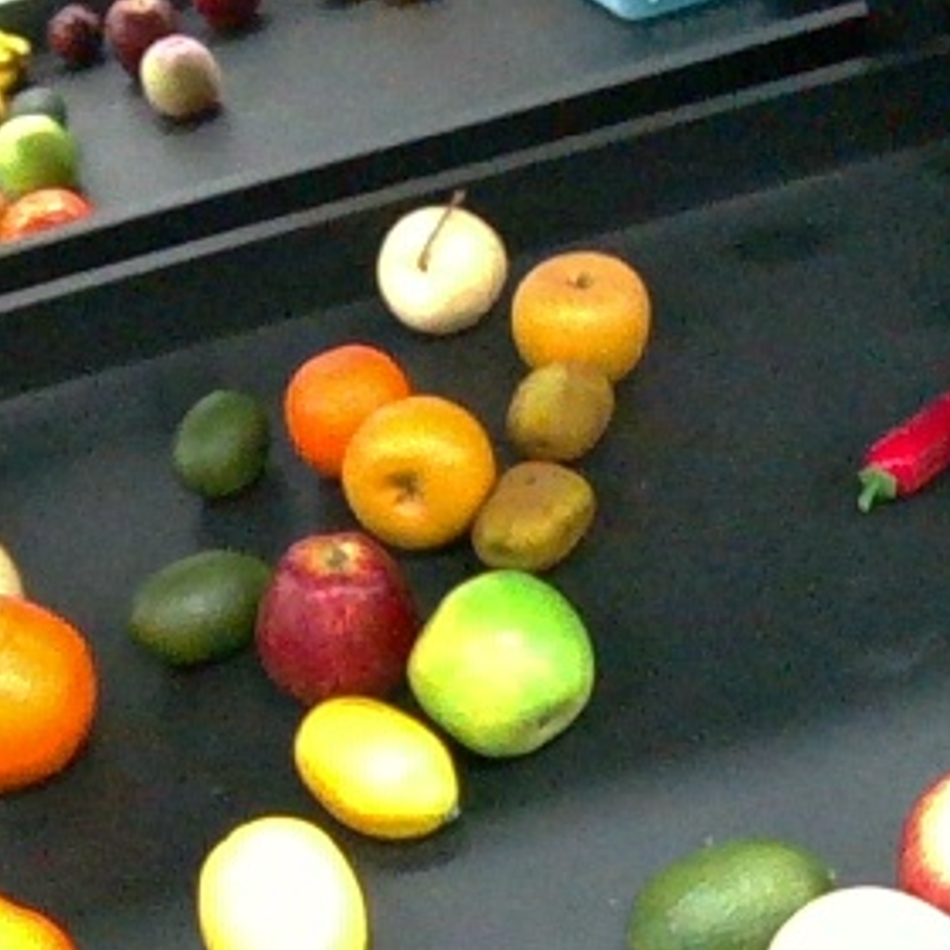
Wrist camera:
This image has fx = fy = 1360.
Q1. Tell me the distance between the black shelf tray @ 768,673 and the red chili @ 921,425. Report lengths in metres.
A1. ~0.184 metres

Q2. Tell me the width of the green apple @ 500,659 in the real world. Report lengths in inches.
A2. ~3.3 inches

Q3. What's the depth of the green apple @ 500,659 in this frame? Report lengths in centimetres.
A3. ~60.7 centimetres

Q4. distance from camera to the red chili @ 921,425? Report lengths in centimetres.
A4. ~72.2 centimetres

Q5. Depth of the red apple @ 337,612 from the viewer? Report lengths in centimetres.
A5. ~65.2 centimetres

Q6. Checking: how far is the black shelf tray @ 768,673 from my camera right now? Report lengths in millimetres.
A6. ~648 millimetres

